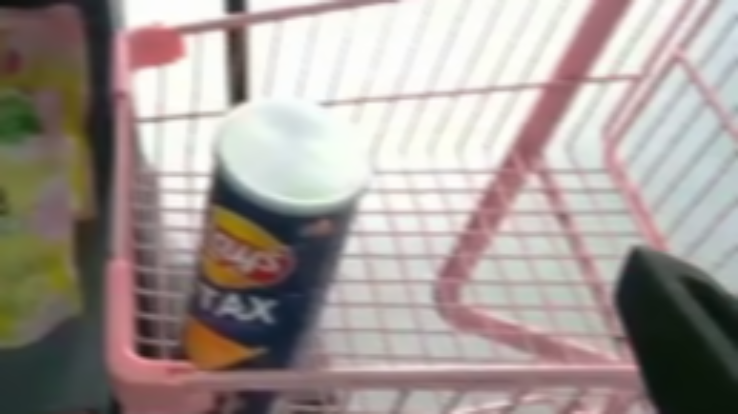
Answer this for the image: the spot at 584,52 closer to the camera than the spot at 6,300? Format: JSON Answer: {"estimate": false}
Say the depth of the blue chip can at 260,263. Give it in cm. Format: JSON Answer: {"estimate_cm": 39.2}
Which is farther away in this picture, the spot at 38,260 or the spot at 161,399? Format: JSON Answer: {"estimate": "spot at 38,260"}
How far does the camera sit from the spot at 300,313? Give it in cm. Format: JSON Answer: {"estimate_cm": 42.0}
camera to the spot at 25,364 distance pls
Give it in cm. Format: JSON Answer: {"estimate_cm": 63.5}
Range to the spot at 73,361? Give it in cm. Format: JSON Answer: {"estimate_cm": 64.3}
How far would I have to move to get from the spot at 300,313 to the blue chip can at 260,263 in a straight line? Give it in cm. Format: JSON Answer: {"estimate_cm": 4.1}
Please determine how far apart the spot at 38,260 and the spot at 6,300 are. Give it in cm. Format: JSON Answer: {"estimate_cm": 4.1}
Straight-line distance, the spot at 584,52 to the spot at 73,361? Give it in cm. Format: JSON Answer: {"estimate_cm": 45.2}
